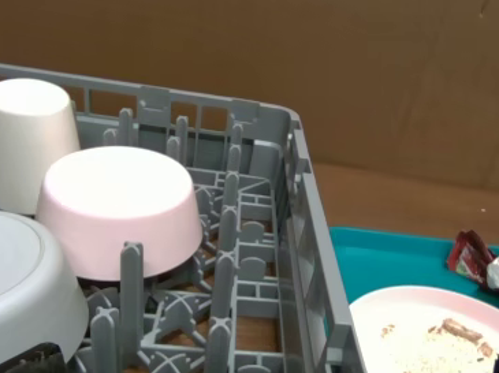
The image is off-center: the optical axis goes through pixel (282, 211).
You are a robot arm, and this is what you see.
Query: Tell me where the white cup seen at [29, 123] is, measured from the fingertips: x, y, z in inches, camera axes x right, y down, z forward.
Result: (-7.0, -3.8, 8.6)
